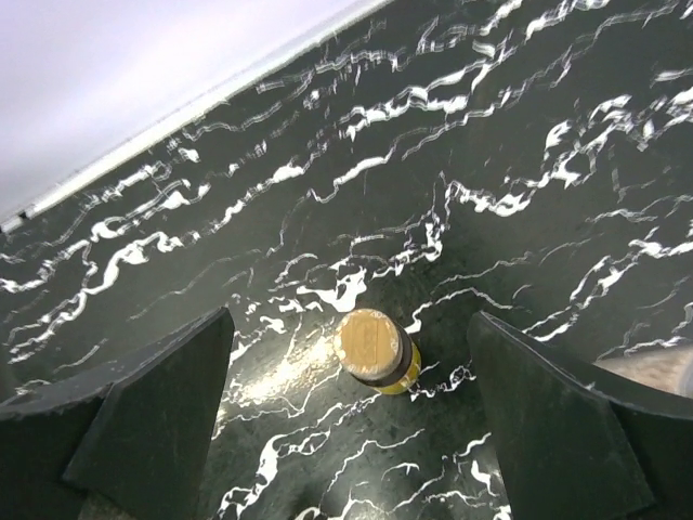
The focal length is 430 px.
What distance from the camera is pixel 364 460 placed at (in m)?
0.303

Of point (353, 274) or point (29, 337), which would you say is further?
point (29, 337)

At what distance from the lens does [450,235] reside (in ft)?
1.117

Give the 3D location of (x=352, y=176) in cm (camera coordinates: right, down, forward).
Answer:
(0.1, -7.7, 37.0)

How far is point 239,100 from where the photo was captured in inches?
16.32

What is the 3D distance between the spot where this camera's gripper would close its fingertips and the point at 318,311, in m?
0.194

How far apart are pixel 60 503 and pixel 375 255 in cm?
29.1

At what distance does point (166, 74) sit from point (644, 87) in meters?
0.448

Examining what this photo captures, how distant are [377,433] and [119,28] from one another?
0.411 m

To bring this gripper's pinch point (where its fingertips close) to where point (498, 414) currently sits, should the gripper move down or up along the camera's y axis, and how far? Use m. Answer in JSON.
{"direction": "down", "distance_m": 0.022}

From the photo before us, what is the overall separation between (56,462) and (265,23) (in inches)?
18.81

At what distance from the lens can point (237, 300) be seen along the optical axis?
0.354 metres

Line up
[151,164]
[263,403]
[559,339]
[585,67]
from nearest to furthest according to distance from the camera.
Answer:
[559,339] → [263,403] → [585,67] → [151,164]

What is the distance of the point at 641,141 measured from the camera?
337 mm

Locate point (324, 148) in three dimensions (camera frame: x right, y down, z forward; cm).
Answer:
(-2.4, -10.4, 38.3)

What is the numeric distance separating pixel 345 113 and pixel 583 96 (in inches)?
8.05

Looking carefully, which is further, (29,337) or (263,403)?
(29,337)

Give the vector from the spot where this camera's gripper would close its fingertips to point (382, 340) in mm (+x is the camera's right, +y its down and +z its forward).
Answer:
(15, 12, 26)

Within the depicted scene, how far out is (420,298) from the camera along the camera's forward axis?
33.0 cm

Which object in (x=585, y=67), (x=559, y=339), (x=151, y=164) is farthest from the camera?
(x=151, y=164)

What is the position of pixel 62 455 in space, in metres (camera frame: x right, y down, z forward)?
(-0.044, 0.029, 0.064)

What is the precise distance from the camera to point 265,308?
34.8cm

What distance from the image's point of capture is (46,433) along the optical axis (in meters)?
0.060

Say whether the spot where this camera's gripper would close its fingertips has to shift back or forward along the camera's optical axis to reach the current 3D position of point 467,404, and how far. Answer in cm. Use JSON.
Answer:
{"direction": "forward", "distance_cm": 15.4}

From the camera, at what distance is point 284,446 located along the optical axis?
1.033 ft

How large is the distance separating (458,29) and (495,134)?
4.70 inches

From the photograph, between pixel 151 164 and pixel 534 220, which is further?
pixel 151 164
